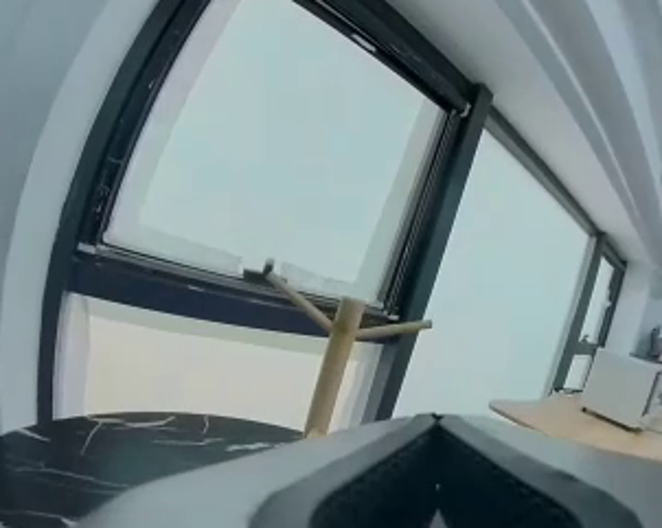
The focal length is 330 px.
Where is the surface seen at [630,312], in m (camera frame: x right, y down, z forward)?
(2.731, 0.496, 2.229)

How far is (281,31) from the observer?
2.521 feet

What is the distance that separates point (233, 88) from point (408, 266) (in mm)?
701

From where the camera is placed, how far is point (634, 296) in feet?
7.306

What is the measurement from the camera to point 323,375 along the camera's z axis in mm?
286

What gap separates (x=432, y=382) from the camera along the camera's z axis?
4.183ft

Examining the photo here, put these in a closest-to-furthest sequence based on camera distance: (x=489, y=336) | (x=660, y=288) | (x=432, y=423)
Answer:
(x=432, y=423) < (x=489, y=336) < (x=660, y=288)

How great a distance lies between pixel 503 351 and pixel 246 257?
135.8 centimetres

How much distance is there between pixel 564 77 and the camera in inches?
32.06

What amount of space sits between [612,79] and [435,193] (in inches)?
33.50

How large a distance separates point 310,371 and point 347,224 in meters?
0.455

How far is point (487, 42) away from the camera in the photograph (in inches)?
30.44

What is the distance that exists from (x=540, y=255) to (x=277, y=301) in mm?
1442

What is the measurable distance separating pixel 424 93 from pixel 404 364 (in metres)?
0.884

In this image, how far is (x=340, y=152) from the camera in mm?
925

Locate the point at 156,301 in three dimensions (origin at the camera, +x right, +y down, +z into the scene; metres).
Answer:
(-0.383, 0.080, 0.732)

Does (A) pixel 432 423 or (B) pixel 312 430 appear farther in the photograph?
(B) pixel 312 430

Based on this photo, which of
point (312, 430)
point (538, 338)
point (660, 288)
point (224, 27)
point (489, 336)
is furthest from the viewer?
point (660, 288)

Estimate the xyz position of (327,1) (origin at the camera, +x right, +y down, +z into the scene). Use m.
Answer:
(-0.050, -0.661, 0.724)

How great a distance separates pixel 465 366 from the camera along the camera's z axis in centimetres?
137.4

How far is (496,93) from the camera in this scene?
1.000 metres

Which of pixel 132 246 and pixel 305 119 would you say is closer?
pixel 132 246

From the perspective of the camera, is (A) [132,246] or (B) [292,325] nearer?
(A) [132,246]
